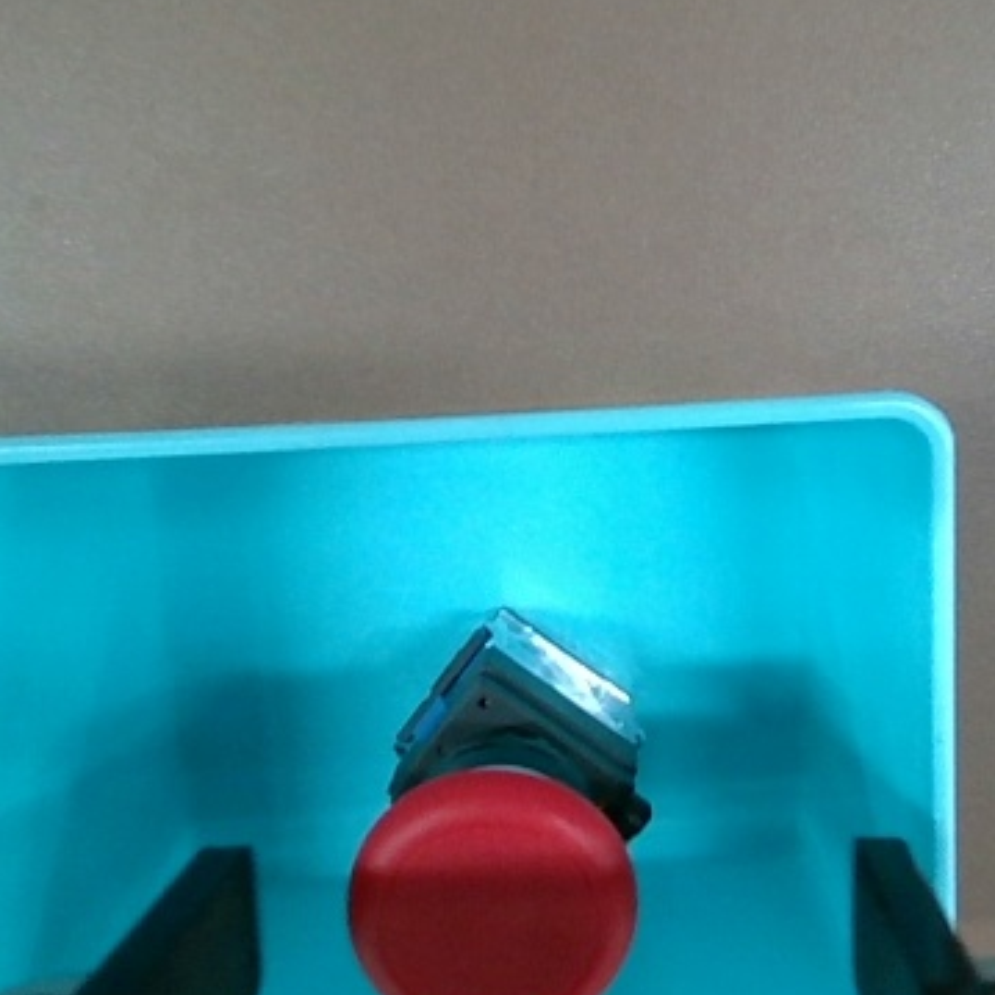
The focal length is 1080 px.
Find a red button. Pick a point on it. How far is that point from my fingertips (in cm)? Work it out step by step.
Where the fingertips would meet: at (559, 872), depth ≈ 16.4 cm
Red button: at (491, 896), depth ≈ 13.9 cm
Forward = object depth - fingertip depth = 13.9 - 16.4 = -2.5 cm
Right of the fingertips ≈ -0.7 cm
Down from the fingertips ≈ -0.6 cm
Distance = sqrt(forward^2 + right^2 + down^2) = sqrt((-2.5)^2 + (-0.7)^2 + (-0.6)^2) = 2.7 cm
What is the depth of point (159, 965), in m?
0.120
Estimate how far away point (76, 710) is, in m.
0.181
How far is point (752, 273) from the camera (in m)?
0.205
